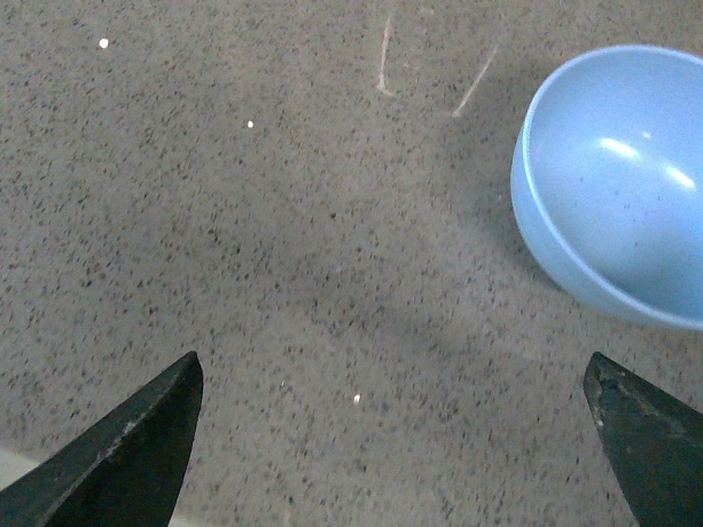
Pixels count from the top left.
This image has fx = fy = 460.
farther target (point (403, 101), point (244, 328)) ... point (403, 101)
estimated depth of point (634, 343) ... 23 cm
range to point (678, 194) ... 25 cm
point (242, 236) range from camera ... 22 cm
